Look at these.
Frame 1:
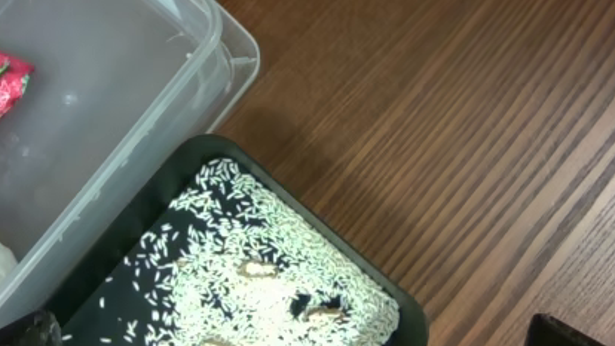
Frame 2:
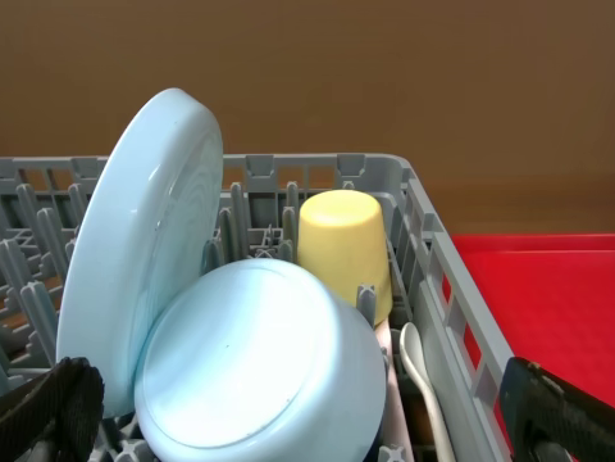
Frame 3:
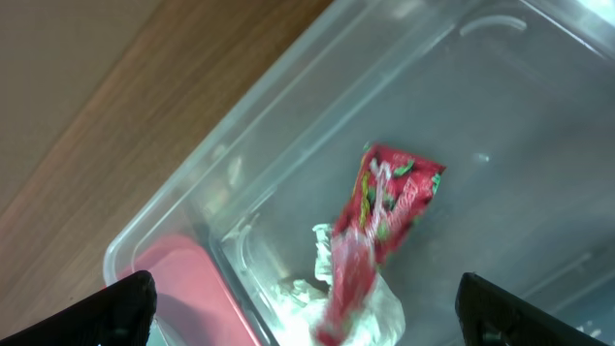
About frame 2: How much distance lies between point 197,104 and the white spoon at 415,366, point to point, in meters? 0.210 m
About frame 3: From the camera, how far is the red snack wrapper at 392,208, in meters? 0.176 m
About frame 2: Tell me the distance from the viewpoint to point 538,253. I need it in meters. 0.438 m
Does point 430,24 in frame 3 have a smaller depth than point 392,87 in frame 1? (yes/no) Yes
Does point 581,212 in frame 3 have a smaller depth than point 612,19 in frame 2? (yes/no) Yes
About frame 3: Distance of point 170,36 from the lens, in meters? 0.323 m
